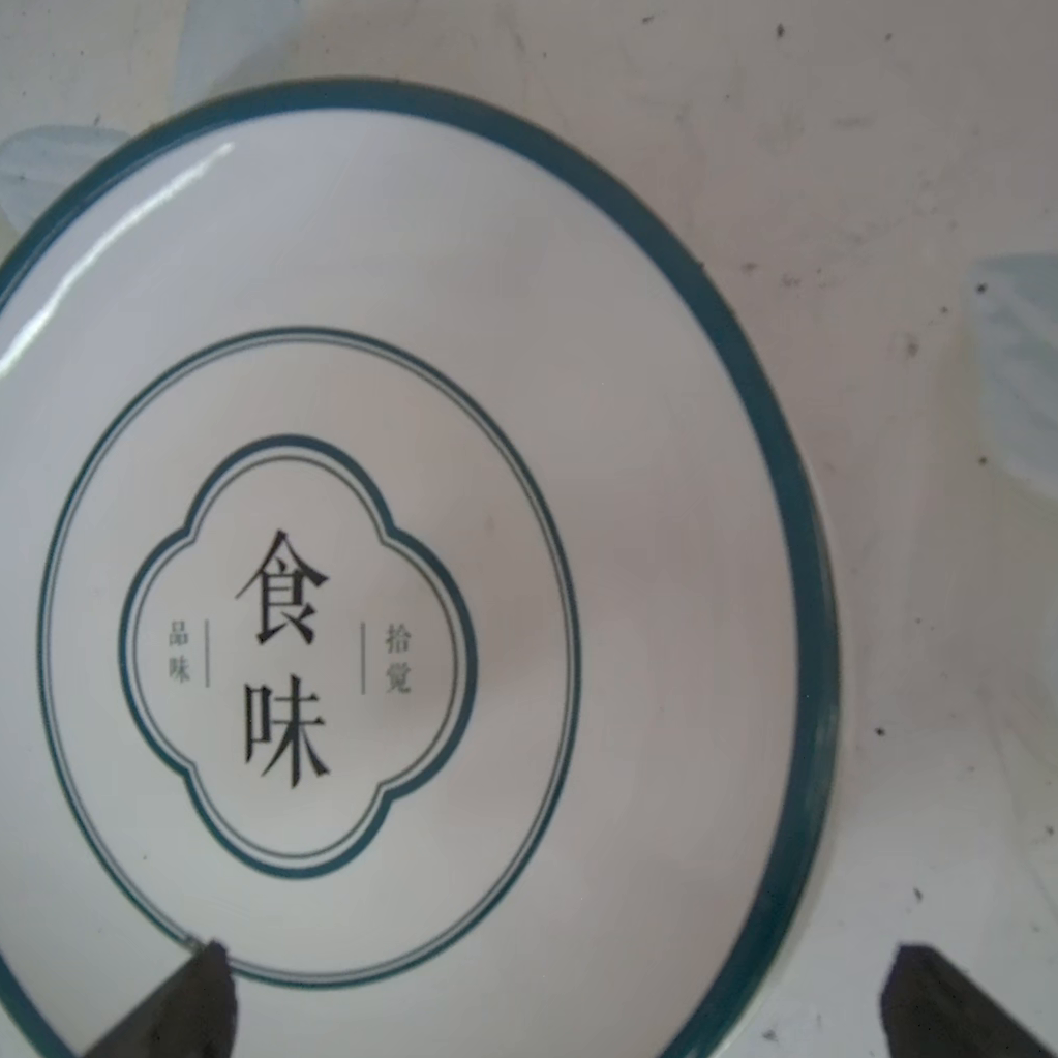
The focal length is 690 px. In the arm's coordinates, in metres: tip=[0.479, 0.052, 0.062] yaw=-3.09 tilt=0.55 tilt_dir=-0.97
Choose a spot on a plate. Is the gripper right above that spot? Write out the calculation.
Plate: at (364, 608)
Where the gripper would land: (593, 915)
Gap right in the image ~ -0.047 m
Gap up in the image ~ 0.046 m
Image right, in the arm's axes = (cos(yaw), sin(yaw)) = (cos(-3.09), sin(-3.09)) = (-0.999, -0.052)
Image up, in the arm's axes = (-sin(yaw), cos(yaw)) = (0.052, -0.999)
Move = gap right * image right + gap up * image up = -0.047 * (-0.999, -0.052) + 0.046 * (0.052, -0.999) = (0.049, -0.044) m
Goal = tip + move = (0.479, 0.052) + (0.049, -0.044) = (0.528, 0.008) m
Distance to move = sqrt(0.049**2 + (-0.044)**2) = 0.066 m
Lined up (within 0.02 m)? 0.066 >= 0.02, so no
